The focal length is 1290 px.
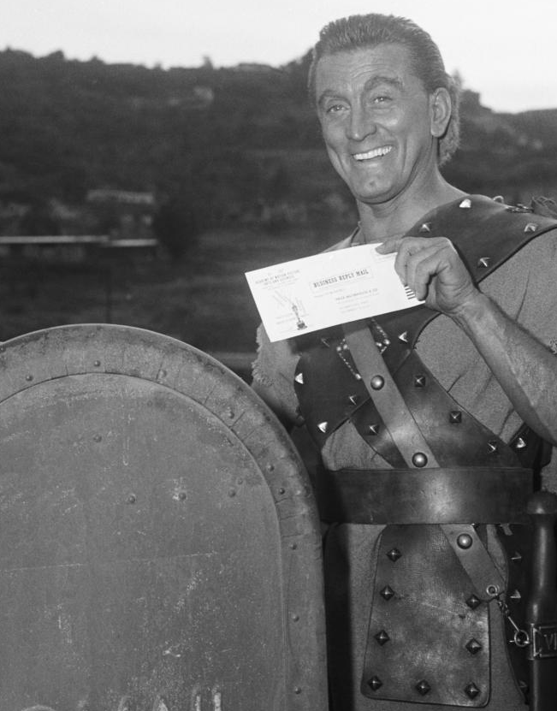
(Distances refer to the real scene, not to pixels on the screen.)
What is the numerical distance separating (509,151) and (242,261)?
5.03 feet

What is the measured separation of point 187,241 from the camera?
275 inches

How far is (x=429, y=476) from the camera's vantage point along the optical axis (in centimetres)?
175

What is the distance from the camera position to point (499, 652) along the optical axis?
174 centimetres

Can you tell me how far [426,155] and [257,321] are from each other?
4.41 metres

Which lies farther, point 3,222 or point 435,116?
point 3,222

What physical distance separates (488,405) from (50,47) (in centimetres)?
519

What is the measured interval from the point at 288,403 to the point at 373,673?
47 cm

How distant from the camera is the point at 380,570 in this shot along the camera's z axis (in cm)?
177

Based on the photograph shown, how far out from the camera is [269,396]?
81.2 inches

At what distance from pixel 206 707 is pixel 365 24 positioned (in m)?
0.98

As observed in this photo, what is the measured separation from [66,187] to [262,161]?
1.07 m

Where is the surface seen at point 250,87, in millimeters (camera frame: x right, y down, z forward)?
(-148, -1393, 6781)

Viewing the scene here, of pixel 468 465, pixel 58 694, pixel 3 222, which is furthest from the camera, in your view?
pixel 3 222

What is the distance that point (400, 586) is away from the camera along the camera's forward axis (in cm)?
176

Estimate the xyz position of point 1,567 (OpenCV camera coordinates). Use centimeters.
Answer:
(-31, 24, 145)

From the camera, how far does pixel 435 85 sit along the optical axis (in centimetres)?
192

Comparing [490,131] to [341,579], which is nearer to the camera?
[341,579]

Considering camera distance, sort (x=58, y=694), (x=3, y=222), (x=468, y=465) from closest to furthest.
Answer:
(x=58, y=694)
(x=468, y=465)
(x=3, y=222)

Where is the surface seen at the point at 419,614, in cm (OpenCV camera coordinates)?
(19, 35, 175)

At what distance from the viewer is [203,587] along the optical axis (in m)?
1.55

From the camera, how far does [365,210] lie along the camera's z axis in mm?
1965

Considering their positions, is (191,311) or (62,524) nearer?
(62,524)
